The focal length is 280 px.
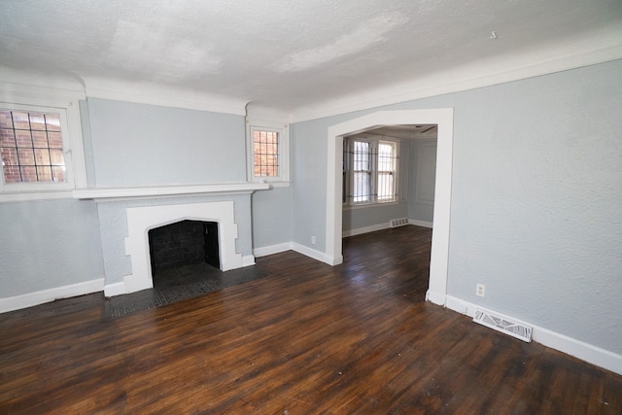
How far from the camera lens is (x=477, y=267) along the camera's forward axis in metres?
2.86

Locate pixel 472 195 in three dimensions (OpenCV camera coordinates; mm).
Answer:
(1612, -116, 2826)

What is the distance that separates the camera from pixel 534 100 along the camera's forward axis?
238cm

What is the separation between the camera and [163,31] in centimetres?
204

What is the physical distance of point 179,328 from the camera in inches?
107

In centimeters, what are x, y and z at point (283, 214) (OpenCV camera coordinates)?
(-50, 12, 510)

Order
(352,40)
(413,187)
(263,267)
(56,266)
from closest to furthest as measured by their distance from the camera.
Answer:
(352,40)
(56,266)
(263,267)
(413,187)

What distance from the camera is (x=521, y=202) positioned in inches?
99.4

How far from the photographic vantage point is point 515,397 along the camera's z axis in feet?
6.27

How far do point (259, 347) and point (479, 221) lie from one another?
2.39 m

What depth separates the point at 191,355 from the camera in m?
2.34

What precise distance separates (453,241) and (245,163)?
3046 mm

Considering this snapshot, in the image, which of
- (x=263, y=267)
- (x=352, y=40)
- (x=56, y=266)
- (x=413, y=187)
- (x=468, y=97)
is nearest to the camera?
(x=352, y=40)

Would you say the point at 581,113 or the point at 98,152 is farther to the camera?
the point at 98,152

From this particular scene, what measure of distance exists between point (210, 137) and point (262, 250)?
204 cm

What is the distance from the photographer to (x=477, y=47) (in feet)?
7.37

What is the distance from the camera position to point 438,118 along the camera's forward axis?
117 inches

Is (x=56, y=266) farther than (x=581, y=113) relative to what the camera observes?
Yes

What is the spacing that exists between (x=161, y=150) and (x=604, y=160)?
4.40 m

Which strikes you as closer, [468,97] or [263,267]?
[468,97]

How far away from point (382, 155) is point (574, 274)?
500cm

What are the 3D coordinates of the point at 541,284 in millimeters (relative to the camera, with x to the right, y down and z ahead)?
(2007, 667, 2467)

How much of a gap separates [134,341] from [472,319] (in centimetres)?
321
